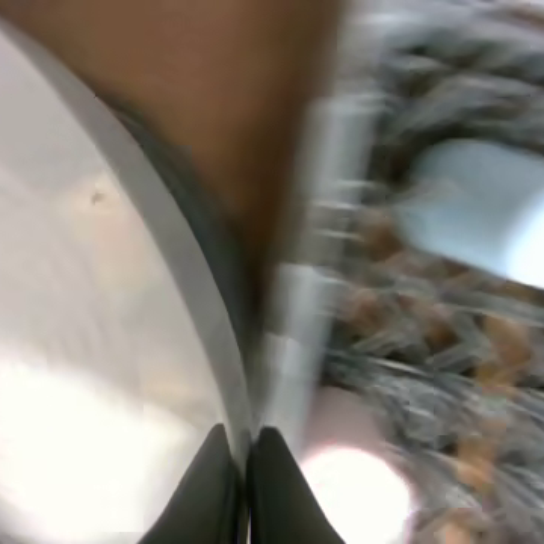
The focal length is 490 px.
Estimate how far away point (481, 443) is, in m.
0.340
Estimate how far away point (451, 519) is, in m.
0.339
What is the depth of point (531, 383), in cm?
34.0
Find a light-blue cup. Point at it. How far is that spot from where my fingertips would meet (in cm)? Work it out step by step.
Where the fingertips would meet: at (234, 450), depth ≈ 9.5 cm
Light-blue cup: at (520, 227), depth ≈ 24.1 cm
Forward = object depth − fingertip depth = 24.1 − 9.5 = 14.6 cm
Right of the fingertips ≈ 14.1 cm
Down from the fingertips ≈ -5.6 cm
Straight-line distance = √(forward² + right² + down²) = √(14.6² + 14.1² + (-5.6)²) = 21.1 cm
